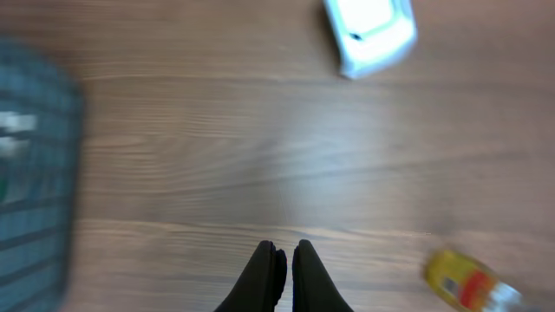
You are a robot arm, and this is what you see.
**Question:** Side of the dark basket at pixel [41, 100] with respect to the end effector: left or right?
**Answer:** left

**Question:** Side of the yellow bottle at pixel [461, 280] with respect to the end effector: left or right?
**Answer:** right

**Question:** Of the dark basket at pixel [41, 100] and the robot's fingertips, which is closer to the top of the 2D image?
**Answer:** the dark basket at pixel [41, 100]

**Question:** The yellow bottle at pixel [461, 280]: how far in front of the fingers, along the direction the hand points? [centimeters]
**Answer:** about 16 cm

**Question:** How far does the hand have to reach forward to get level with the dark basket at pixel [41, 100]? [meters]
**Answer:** about 0.25 m

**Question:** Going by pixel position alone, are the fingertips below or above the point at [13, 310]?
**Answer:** above

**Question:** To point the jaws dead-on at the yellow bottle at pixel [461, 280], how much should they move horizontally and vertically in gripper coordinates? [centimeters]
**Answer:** right by 22 cm, down by 21 cm

